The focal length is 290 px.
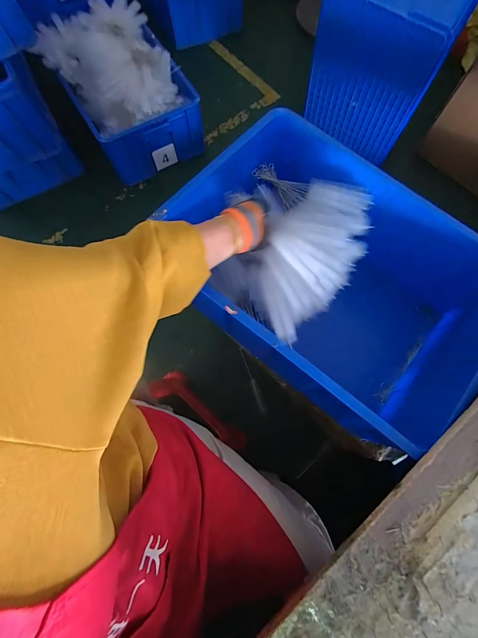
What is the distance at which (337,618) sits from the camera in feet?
1.09

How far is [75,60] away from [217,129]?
559mm

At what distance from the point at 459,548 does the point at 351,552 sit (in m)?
0.14

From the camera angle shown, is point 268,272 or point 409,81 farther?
point 409,81

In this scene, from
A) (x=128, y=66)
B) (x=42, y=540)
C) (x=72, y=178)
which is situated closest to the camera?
(x=42, y=540)

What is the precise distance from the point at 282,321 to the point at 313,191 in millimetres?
331

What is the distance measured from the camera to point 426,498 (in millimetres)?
364

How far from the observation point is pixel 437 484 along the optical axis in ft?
1.20

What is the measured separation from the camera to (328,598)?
0.34 m

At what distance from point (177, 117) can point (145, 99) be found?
12.8cm

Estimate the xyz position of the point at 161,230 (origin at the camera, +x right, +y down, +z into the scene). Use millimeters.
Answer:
(-86, -102, 347)

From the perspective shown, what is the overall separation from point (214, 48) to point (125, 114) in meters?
0.73

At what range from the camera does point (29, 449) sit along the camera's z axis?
0.16 meters

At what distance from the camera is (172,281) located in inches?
14.10

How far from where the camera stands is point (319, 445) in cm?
101.4

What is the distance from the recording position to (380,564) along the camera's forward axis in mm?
347

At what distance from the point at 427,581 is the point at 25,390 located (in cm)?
47.7

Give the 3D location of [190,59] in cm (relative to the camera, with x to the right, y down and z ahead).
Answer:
(-22.5, -128.9, 147.5)

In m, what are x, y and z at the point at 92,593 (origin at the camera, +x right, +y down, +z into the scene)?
(-0.085, 0.163, 0.181)

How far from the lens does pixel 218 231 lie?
1.381 ft

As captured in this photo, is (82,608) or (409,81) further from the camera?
(409,81)

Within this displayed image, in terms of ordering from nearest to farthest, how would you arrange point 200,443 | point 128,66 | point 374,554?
point 374,554
point 200,443
point 128,66

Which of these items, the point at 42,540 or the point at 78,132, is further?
the point at 78,132
